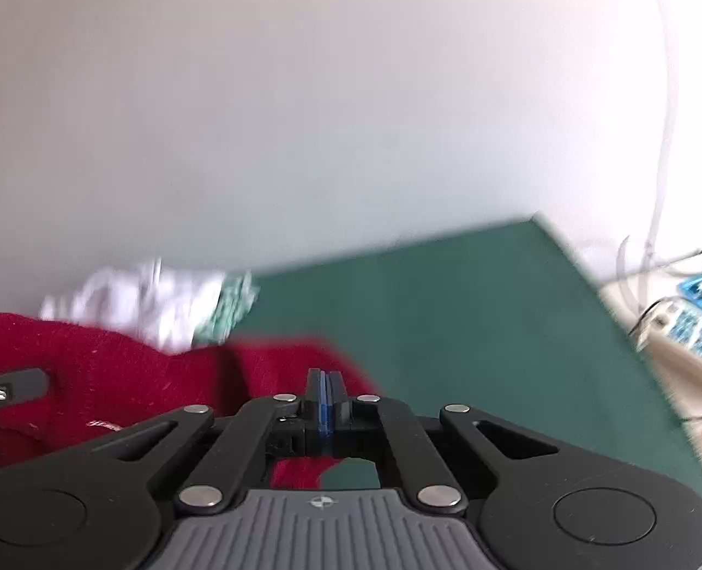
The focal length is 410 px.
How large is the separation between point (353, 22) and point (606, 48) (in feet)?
1.05

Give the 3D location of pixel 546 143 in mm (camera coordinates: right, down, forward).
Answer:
(251, -179, 453)

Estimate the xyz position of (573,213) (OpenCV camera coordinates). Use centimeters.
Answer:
(31.4, -9.9, 50.6)

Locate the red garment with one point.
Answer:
(102, 376)

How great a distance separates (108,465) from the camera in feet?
0.20

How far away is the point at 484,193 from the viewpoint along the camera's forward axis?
496 mm

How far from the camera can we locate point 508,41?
1.253ft

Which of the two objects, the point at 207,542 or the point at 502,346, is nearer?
the point at 207,542

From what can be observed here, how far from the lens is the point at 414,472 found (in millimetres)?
67

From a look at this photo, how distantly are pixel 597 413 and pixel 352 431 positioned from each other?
29.4 centimetres

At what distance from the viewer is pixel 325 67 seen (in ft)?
1.34

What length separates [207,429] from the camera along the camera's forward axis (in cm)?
8.5

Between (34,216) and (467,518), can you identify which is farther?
(34,216)

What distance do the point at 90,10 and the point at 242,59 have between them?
0.716 feet

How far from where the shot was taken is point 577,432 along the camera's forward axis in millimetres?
283

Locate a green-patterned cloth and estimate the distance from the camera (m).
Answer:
[234,305], 0.451 m

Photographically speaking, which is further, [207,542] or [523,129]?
[523,129]

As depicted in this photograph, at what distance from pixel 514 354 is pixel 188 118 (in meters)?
0.45

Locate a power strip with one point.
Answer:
[697, 344]

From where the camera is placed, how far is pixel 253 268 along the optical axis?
560mm
